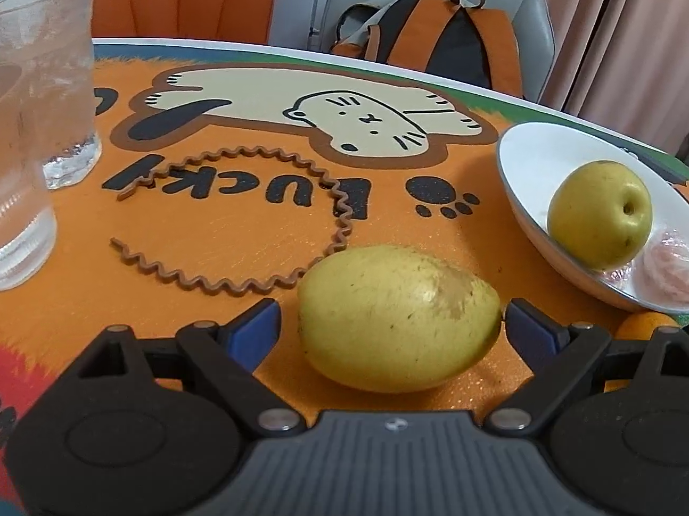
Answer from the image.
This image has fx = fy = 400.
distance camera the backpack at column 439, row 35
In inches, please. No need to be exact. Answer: 26 inches
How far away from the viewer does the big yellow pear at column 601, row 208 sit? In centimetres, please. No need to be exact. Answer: 18 centimetres
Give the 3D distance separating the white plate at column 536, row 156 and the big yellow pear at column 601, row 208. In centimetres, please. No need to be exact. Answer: 14 centimetres
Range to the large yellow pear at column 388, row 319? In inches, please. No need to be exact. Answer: 5 inches
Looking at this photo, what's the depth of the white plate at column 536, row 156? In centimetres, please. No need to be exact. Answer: 31 centimetres
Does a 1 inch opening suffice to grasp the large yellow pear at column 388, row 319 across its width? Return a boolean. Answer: false
